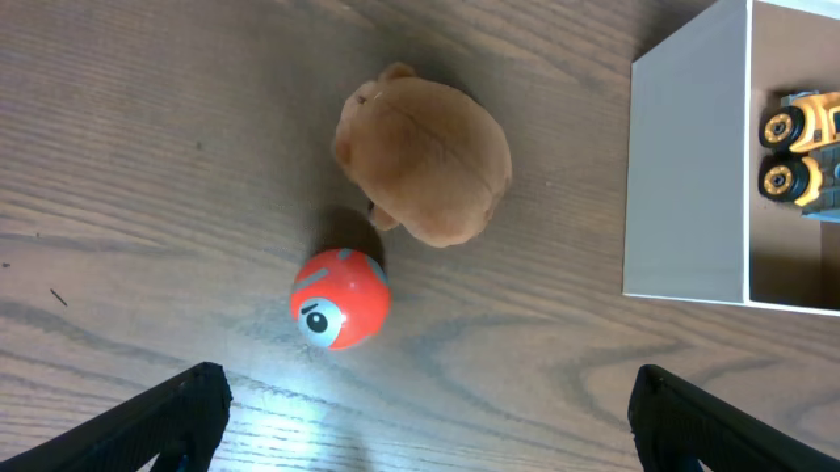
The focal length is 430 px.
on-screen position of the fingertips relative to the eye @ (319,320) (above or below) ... below
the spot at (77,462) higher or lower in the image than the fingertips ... lower
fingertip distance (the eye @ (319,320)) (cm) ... 14.4
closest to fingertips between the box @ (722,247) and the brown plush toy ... brown plush toy
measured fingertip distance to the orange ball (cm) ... 13.9
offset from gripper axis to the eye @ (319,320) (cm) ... left 5.5 and down 6.9
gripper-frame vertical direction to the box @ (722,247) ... down
